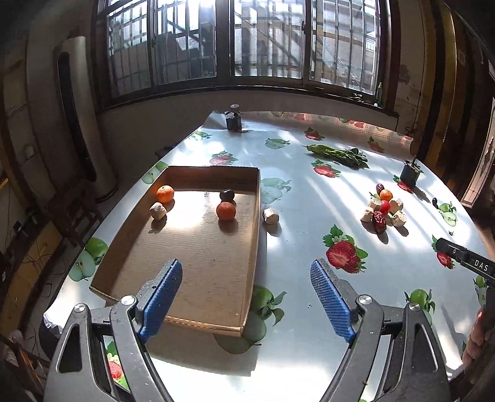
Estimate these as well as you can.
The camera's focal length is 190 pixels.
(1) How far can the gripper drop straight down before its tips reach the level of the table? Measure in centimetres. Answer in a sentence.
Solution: I'd estimate 11.3 cm.
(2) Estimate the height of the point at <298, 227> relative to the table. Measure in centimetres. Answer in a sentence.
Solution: It's 0.0 cm up.
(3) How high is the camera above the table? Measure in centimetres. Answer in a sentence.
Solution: It's 22.6 cm up.
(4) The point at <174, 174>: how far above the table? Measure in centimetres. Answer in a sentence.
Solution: It's 1.9 cm up.
